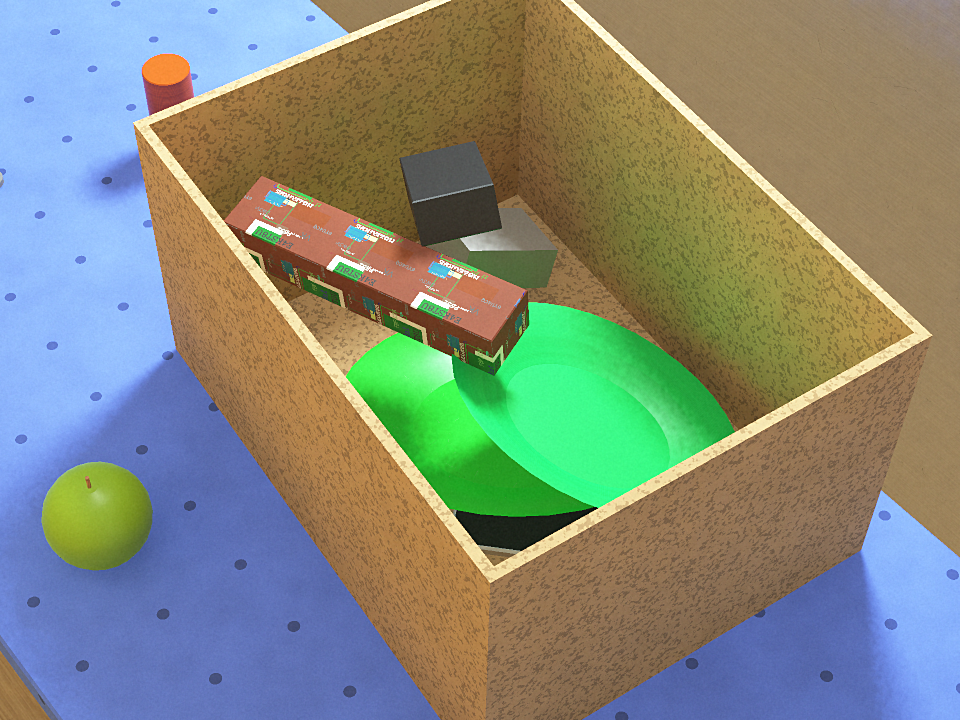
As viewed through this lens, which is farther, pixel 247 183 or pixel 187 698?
pixel 247 183

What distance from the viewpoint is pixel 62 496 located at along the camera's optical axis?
1.10m

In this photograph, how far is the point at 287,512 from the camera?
3.833 feet

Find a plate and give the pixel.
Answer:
(591,405)

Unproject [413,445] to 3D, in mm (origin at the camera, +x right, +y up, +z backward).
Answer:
(-44, -57, -1161)

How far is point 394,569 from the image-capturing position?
3.334 feet

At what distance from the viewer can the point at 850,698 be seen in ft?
3.56

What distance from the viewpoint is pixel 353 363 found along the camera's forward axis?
1.25 m

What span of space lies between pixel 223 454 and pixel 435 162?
251 millimetres

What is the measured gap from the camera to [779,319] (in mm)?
1105

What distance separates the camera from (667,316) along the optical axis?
1232 millimetres

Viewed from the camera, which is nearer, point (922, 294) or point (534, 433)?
point (534, 433)

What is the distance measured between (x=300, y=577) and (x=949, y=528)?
0.73 meters

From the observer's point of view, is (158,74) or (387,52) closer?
(387,52)

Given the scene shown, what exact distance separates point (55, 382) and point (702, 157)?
48.2 cm

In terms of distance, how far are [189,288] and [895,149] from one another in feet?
1.99

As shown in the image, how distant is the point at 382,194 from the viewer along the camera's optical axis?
1.26 metres

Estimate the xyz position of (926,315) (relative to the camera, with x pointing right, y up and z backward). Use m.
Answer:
(0.381, 0.038, -1.491)
